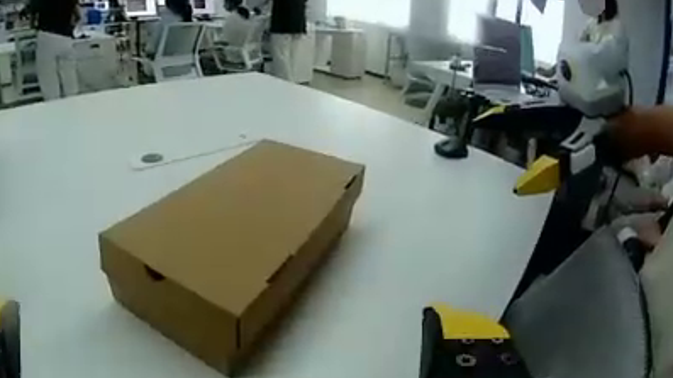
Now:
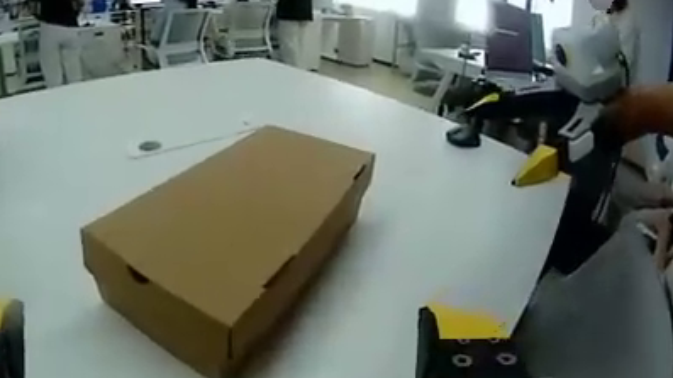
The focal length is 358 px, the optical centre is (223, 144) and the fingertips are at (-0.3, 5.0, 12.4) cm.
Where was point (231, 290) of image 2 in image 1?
[238, 285]
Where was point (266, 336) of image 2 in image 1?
[267, 331]
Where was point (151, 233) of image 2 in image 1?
[164, 237]
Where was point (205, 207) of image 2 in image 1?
[213, 213]
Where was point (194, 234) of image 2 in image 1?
[203, 237]
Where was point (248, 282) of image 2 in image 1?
[252, 278]
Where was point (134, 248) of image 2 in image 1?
[150, 250]
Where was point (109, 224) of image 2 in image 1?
[124, 230]
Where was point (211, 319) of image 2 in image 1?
[220, 310]
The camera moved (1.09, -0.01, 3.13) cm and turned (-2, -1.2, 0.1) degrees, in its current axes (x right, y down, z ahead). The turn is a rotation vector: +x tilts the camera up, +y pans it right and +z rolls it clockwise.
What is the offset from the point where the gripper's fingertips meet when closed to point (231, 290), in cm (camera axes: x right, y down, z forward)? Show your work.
Same point in image 1: (238, 285)
Lens distortion: small
Without the rotation = (238, 285) rotated by (2, 1.2, -0.1) degrees = (246, 271)
Disparity in y = 271 - 290 = -19 px
Pixels from centre = 271 - 144 = 127 px
Depth = (focal length · move down - pixels from centre · move ahead) / disparity = (358 · (-0.01) - 127 · 3.13) / (-19) = (-3.58 - 397.51) / (-19) = -401.09 / (-19) = 21.1 cm
Right of the camera ≈ 0.5 cm
Down from the camera ≈ 9.2 cm
Offset = (right, down, depth) - fingertips = (0.5, 9.2, 21.1) - (-0.3, 5.0, 12.4) = (0.8, 4.2, 8.7) cm
Between the fingers? no
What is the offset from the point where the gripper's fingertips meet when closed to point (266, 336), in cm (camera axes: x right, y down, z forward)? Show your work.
Same point in image 1: (267, 331)
Lens distortion: large, but it has little effect on this depth
Without the rotation = (267, 331) rotated by (2, 1.2, -0.1) degrees = (274, 316)
Disparity in y = 316 - 336 = -20 px
Pixels from centre = 316 - 144 = 172 px
Depth = (focal length · move down - pixels from centre · move ahead) / disparity = (358 · (-0.01) - 172 · 3.13) / (-20) = (-3.58 - 538.36) / (-20) = -541.94 / (-20) = 27.1 cm
Right of the camera ≈ 3.7 cm
Down from the camera ≈ 16.3 cm
Offset = (right, down, depth) - fingertips = (3.7, 16.3, 27.1) - (-0.3, 5.0, 12.4) = (4.0, 11.3, 14.7) cm
Between the fingers? no
